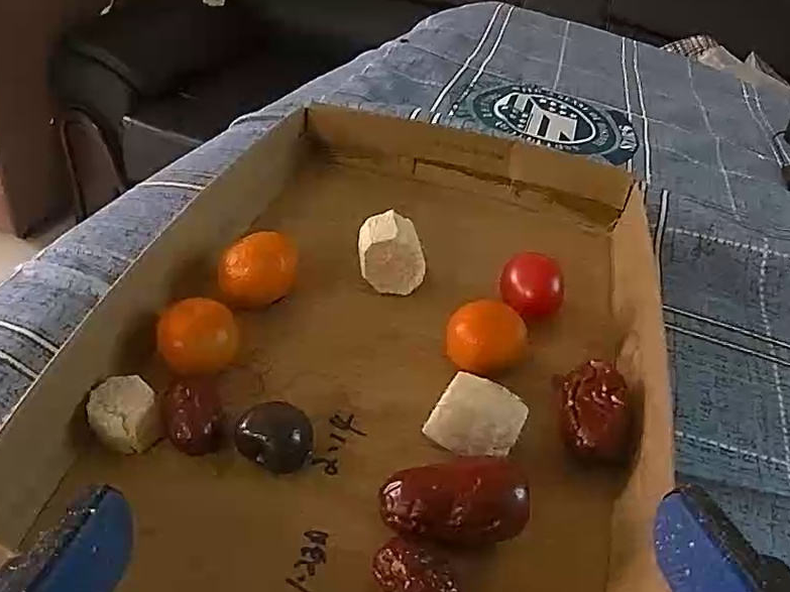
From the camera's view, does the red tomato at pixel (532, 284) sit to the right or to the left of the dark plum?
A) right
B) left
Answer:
A
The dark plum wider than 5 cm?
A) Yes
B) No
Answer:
B
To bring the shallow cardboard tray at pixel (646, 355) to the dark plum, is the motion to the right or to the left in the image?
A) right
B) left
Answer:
B
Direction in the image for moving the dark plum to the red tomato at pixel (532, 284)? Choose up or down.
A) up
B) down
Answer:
A
